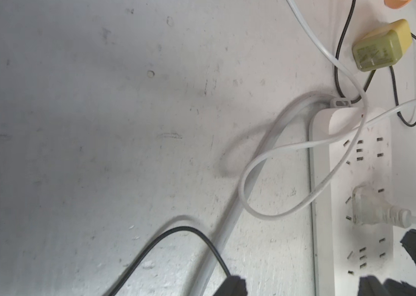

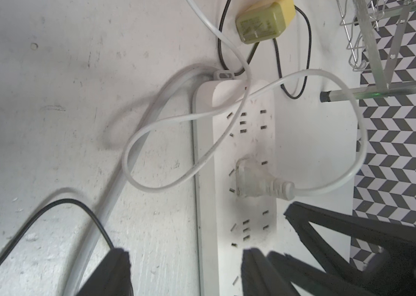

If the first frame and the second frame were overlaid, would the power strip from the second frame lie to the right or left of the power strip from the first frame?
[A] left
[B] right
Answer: [A] left
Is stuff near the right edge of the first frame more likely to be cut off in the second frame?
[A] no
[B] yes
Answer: [A] no
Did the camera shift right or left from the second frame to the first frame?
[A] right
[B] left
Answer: [B] left
